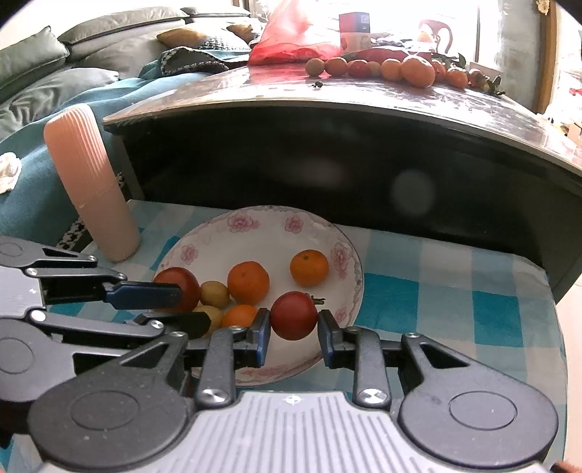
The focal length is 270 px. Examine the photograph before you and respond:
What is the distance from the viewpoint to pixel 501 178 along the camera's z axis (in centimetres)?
17.7

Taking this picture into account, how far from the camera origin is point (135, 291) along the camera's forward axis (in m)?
0.149

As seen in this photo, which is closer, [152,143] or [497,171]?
[497,171]

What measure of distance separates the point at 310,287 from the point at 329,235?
0.051 metres

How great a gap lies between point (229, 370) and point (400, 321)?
0.583 ft

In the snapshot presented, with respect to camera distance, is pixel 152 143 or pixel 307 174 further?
pixel 152 143

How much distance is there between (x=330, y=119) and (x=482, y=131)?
0.399ft

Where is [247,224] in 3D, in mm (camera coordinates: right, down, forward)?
(-46, -30, 277)

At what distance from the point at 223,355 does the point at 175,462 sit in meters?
0.043

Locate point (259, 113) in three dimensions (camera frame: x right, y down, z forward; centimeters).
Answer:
(-2.8, -12.1, 21.2)

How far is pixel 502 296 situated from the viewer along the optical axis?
202mm

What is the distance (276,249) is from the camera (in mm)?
265

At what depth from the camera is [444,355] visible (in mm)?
72

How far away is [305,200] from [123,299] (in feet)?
0.641

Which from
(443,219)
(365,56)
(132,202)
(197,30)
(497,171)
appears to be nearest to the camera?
(497,171)

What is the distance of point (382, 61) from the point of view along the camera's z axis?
0.296 meters

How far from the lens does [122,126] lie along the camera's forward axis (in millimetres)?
261

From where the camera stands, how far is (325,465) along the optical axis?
0.037 metres

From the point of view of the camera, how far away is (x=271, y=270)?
0.821ft

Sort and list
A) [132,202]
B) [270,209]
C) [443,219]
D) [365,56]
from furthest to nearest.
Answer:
[132,202] → [365,56] → [270,209] → [443,219]

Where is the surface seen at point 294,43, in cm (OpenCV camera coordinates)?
(0.4, -49.4, 50.0)

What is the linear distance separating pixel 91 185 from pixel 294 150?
0.205m
